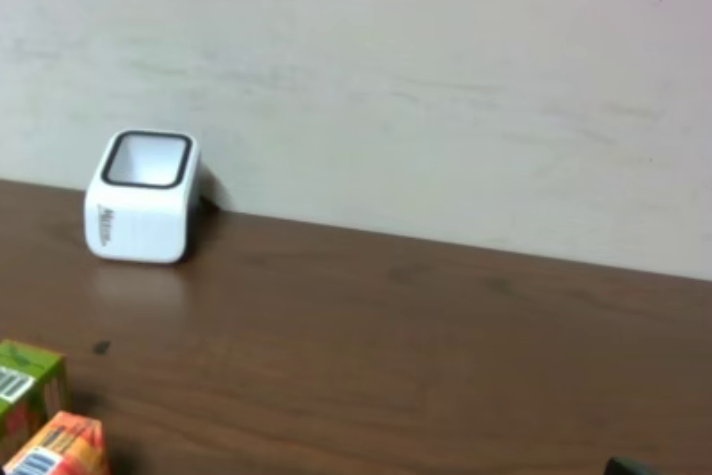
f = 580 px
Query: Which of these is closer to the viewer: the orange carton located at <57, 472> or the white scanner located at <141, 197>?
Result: That's the orange carton.
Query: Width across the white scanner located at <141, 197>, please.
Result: Close to 9.1cm.
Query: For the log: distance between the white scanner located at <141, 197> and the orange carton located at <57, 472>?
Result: Roughly 29.4cm.
